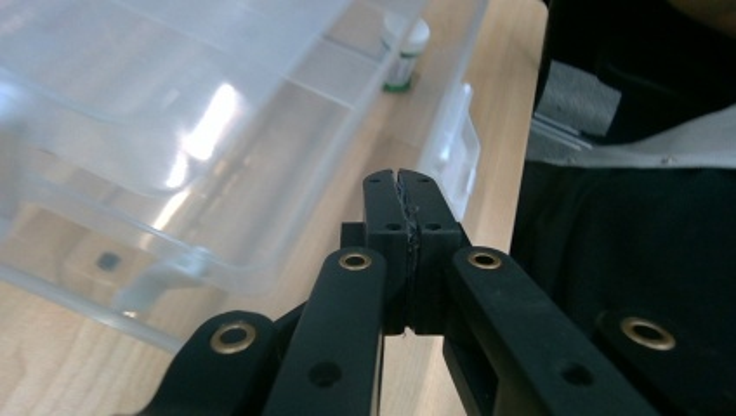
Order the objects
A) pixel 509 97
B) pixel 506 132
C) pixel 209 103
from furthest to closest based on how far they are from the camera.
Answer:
1. pixel 509 97
2. pixel 506 132
3. pixel 209 103

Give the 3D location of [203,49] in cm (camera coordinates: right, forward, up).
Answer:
(-14.5, 33.2, 14.1)

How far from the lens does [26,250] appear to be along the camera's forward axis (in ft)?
0.740

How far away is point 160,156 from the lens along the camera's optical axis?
0.273 m

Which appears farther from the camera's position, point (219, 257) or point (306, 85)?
point (306, 85)

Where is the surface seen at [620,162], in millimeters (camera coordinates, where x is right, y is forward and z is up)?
(246, 364, 45)

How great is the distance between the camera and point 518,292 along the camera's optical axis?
6.7 centimetres

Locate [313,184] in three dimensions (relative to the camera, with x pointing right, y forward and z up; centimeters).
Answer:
(-4.2, 28.7, 1.8)

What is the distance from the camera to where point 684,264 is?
256 mm

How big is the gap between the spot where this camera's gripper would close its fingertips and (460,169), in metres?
0.149

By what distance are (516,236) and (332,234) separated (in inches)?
6.36

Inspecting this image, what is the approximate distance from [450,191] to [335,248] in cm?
8.9

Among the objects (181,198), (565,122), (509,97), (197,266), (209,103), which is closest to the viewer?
(197,266)

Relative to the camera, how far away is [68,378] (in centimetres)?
19.9

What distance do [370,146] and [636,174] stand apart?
0.239 metres

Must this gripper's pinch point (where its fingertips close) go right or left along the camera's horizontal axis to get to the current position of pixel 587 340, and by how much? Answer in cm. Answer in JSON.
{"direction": "right", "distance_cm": 2.8}

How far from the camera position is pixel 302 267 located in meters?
0.253

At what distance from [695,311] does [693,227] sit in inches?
2.64

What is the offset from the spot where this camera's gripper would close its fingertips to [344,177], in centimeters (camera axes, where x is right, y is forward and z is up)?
(-2.3, 18.9, 1.9)

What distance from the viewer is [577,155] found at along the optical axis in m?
0.426

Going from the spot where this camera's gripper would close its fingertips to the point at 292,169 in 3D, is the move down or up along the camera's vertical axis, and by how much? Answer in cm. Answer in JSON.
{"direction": "up", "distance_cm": 2.5}

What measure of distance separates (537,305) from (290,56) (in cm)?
34.3

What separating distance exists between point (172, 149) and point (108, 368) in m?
0.150

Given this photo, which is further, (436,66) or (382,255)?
(436,66)

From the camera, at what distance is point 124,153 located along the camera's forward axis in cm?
26.8

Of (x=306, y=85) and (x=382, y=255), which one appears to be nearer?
(x=382, y=255)

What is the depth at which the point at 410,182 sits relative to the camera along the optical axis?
0.118 meters
